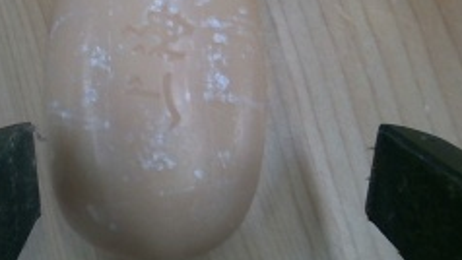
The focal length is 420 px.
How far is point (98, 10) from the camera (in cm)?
10.3
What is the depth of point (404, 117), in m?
0.128
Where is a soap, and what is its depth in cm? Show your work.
Position in the image: (156, 86)
Edges: (47, 92), (266, 92)
Size in pixels = 266 - 47 = 219 px
Physical size ≈ 5.3 cm
Distance from the camera = focal length × physical size / size in pixels = 420 × 5.3 / 219 = 10.2 cm
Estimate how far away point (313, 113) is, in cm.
12.7
